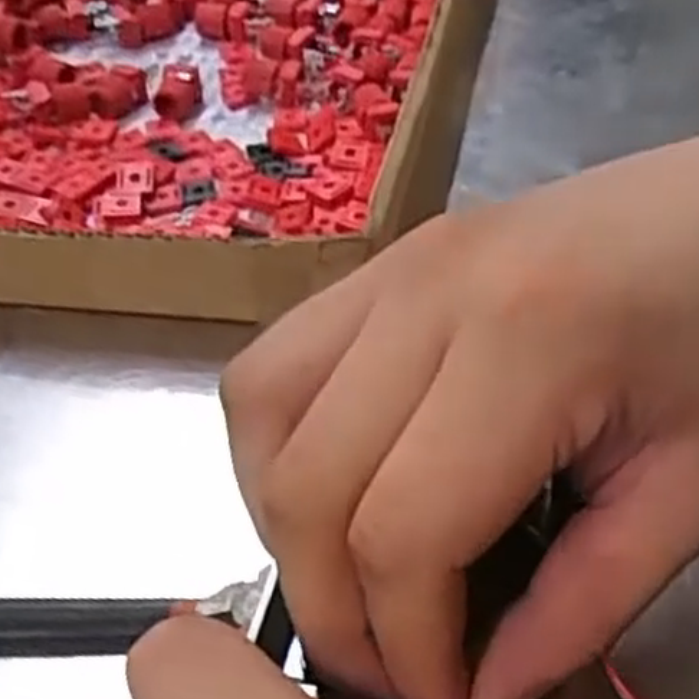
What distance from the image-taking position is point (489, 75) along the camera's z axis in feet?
1.502

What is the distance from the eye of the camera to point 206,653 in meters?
0.184

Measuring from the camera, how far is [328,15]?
48.1 cm

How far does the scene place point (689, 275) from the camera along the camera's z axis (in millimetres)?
182

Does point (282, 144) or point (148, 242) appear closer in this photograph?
point (148, 242)

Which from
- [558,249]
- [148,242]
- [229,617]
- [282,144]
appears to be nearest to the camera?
[558,249]

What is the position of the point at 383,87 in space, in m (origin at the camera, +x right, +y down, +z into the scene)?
(0.013, -0.100, 0.424)

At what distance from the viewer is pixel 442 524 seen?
173mm

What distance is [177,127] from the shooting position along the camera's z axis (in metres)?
0.431

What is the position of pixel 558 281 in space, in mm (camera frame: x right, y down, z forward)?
(34, -11, 172)

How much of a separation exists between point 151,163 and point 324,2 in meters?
0.131

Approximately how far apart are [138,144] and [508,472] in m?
0.294

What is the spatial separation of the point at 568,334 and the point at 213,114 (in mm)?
305

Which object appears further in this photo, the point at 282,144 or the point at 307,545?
the point at 282,144

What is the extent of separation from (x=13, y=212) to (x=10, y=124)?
0.191 ft

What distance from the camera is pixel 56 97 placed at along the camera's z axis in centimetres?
43.9

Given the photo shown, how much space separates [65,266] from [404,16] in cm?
20.4

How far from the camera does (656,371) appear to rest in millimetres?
178

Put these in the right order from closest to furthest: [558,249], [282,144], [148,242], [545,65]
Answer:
[558,249] → [148,242] → [282,144] → [545,65]

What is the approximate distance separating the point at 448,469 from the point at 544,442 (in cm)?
1.6

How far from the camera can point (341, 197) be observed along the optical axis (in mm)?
379

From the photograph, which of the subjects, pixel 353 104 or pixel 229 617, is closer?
pixel 229 617

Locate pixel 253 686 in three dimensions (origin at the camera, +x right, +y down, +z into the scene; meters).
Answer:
(-0.017, 0.060, 0.181)
